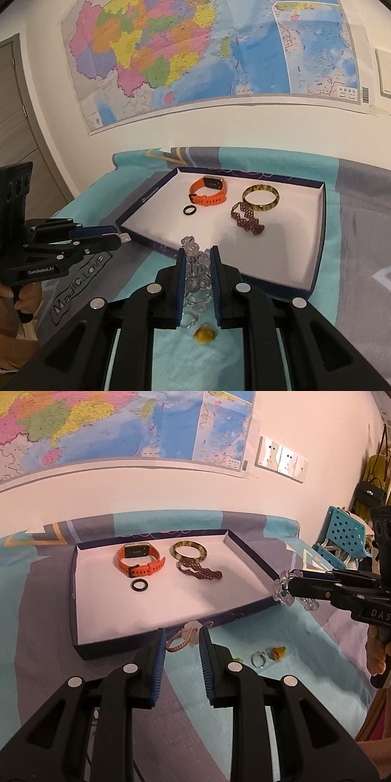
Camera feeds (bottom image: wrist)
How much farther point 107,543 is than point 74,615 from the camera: 11 cm.
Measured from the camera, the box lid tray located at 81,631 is 17 cm away.
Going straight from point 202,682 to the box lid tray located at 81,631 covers 14 cm.
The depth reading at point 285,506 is 53 cm.
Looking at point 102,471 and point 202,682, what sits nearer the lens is point 202,682.
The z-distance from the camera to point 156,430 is 25 cm.
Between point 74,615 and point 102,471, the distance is 26 cm.
